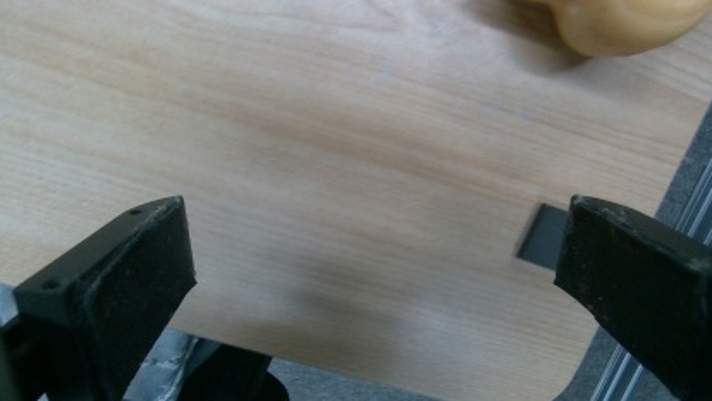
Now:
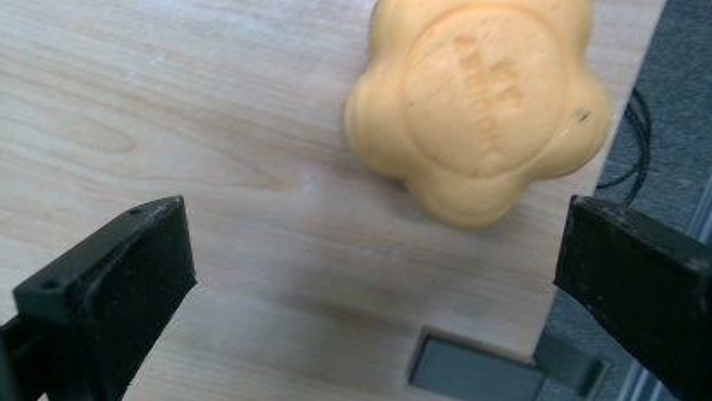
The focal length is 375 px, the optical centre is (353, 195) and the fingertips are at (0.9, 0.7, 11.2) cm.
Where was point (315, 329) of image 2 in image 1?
[423, 196]
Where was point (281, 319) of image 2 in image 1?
[388, 183]
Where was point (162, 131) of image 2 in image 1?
out of view
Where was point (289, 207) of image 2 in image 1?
[411, 54]
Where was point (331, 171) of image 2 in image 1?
[466, 14]
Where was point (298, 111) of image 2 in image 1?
out of view
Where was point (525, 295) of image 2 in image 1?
[649, 164]
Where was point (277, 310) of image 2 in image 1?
[385, 173]
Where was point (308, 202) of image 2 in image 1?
[433, 48]
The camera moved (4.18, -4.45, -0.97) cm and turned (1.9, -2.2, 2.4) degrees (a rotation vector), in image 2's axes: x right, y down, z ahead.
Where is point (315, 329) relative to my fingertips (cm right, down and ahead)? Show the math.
In image 1: (423, 196)
Lens distortion: small
With the camera's turn undone = (423, 196) rotated by (-1.9, 2.2, -2.4) degrees = (438, 205)
Disparity in y = 205 − 329 = -124 px
Pixels from centre = 205 − 195 = 10 px
Depth = (focal length × move down − pixels from centre × move ahead) / disparity = (375 × (-4.45) − 10 × (-0.97)) / (-124) = (-1668.75 − (-9.7)) / (-124) = -1659.05 / (-124) = 13.4 cm
Right of the camera = (x − centre x) × depth / focal length = (315 − 353) × 13.4 / 375 = -1.4 cm
Down from the camera = (y − centre y) × depth / focal length = (329 − 195) × 13.4 / 375 = 4.8 cm
Offset = (right, down, depth) − fingertips = (-1.4, 4.8, 13.4) − (0.9, 0.7, 11.2) = (-2.3, 4.1, 2.2) cm
Between the fingers? no
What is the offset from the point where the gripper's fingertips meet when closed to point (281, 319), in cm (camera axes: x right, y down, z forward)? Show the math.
In image 1: (388, 183)
Lens distortion: small
With the camera's turn undone = (388, 183) rotated by (-1.9, 2.2, -2.4) degrees = (402, 194)
Disparity in y = 194 − 319 = -125 px
Pixels from centre = 194 − 195 = -1 px
Depth = (focal length × move down − pixels from centre × move ahead) / disparity = (375 × (-4.45) − (-1) × (-0.97)) / (-125) = (-1668.75 − 0.97) / (-125) = -1669.72 / (-125) = 13.4 cm
Right of the camera = (x − centre x) × depth / focal length = (281 − 353) × 13.4 / 375 = -2.6 cm
Down from the camera = (y − centre y) × depth / focal length = (319 − 195) × 13.4 / 375 = 4.4 cm
Offset = (right, down, depth) − fingertips = (-2.6, 4.4, 13.4) − (0.9, 0.7, 11.2) = (-3.5, 3.7, 2.2) cm
Between the fingers? no
